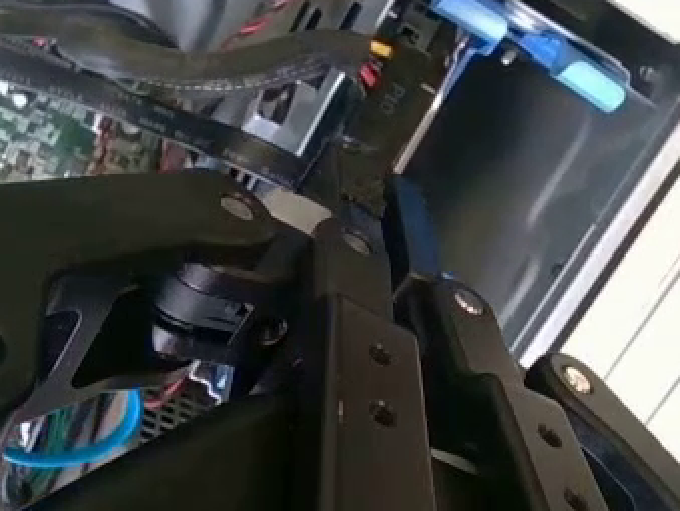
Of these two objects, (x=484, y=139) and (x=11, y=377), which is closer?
(x=11, y=377)

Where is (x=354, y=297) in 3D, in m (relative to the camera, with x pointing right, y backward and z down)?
(0.002, -0.109, 0.006)

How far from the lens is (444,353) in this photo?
112 millimetres

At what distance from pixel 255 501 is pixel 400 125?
0.382 ft

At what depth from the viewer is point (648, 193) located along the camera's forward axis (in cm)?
18.0

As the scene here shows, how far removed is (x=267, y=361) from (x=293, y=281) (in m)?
0.01

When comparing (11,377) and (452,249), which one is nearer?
(11,377)

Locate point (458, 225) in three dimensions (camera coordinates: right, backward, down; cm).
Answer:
(3.8, -25.4, -1.0)

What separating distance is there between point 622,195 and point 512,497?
116mm

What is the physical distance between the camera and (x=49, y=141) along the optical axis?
29.8 cm

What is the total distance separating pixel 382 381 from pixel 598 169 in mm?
132

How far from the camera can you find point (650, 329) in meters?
0.40

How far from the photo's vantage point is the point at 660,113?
7.13 inches

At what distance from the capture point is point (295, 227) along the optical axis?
12.5 cm

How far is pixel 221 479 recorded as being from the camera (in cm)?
7.6

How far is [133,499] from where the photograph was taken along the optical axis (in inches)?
2.74

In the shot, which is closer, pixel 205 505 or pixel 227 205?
pixel 205 505
